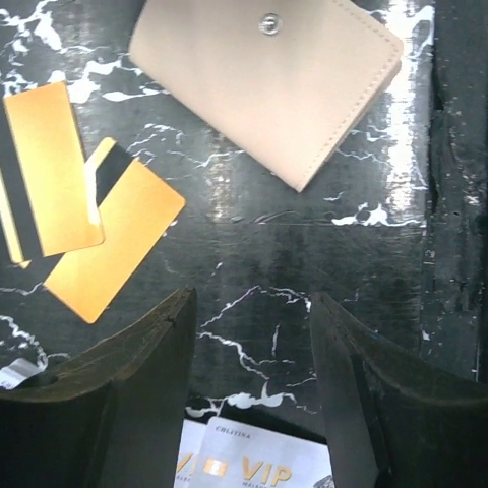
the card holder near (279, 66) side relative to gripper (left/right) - right
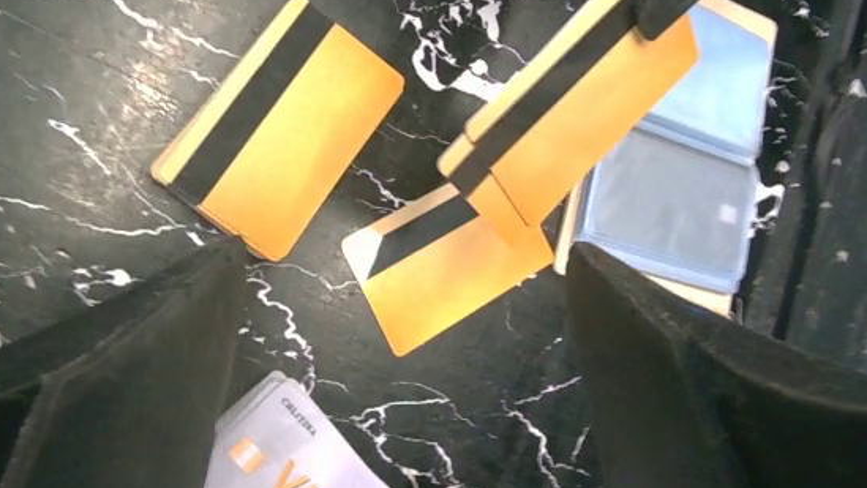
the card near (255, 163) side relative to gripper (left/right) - left
